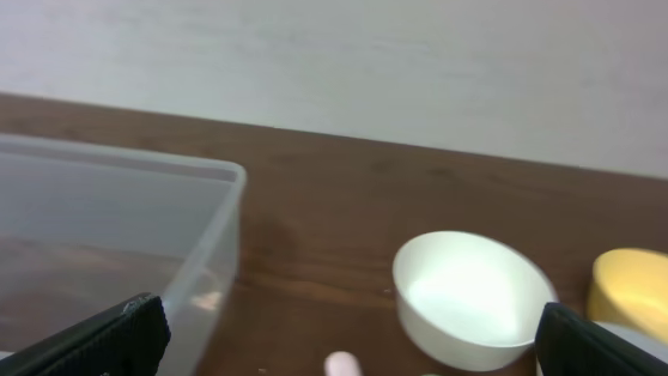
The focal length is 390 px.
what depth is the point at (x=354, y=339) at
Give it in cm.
Around 29.3 cm.

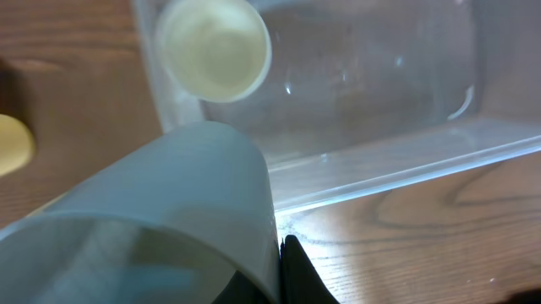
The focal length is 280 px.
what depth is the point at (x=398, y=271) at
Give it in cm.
Around 33.1 cm.

